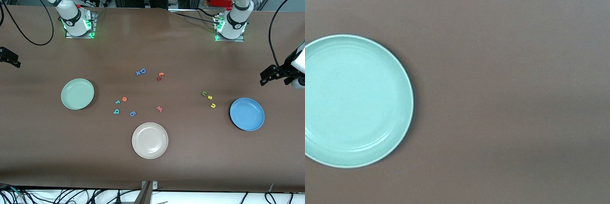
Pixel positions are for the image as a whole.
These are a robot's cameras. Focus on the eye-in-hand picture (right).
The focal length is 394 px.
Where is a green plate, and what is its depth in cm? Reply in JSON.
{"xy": [346, 101], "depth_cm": 59.0}
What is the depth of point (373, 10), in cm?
57.0
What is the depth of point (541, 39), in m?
0.577
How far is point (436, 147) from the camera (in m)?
0.608
